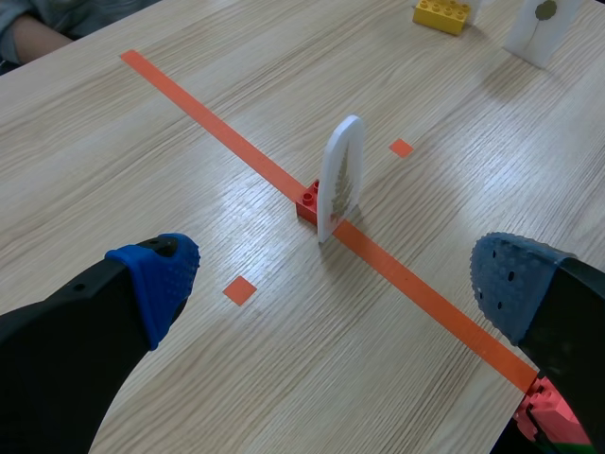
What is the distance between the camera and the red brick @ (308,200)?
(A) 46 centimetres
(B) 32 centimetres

B

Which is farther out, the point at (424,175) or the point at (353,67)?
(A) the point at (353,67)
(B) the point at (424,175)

A

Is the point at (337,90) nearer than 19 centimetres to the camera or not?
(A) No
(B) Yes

A

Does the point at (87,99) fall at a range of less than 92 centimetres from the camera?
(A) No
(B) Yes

B

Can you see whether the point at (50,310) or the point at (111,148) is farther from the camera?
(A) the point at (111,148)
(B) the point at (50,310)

A

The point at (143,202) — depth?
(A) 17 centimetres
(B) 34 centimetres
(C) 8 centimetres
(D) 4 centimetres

B

